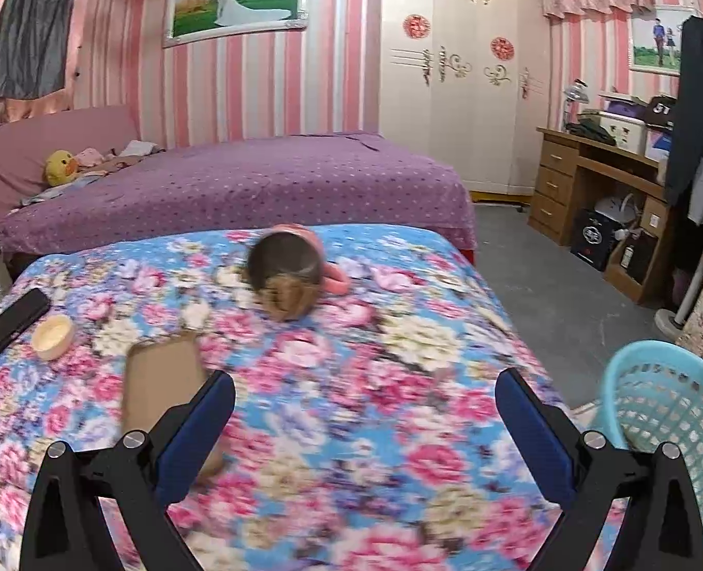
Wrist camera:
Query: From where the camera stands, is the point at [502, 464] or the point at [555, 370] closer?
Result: the point at [502, 464]
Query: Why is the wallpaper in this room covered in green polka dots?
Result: The wallpaper isn't green with polka dots; it has pink and white stripes.
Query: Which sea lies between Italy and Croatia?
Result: The Adriatic Sea lies between Italy and Croatia.
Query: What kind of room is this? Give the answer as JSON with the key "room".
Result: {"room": "bedroom"}
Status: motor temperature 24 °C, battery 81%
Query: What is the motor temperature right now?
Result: 24 °C
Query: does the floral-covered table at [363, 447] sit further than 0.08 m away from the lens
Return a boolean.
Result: true
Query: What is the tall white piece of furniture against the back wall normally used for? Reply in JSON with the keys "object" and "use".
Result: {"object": "wardrobe", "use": "storing clothes"}
